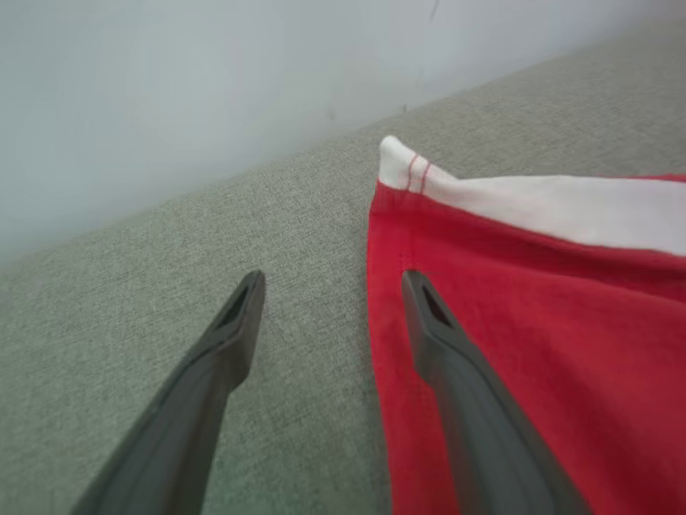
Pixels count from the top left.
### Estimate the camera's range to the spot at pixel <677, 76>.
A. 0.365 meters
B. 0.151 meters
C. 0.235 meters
C.

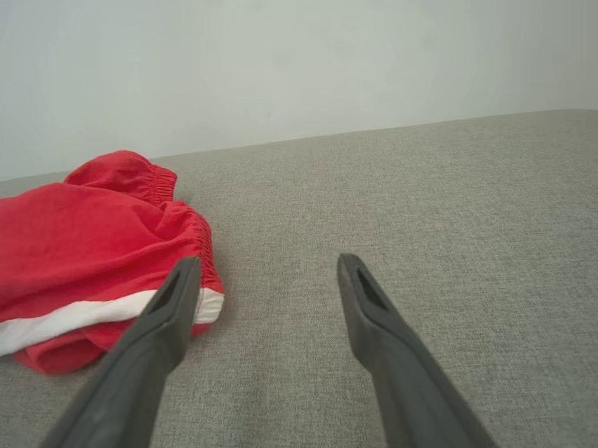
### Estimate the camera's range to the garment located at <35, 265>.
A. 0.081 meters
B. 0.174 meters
B.

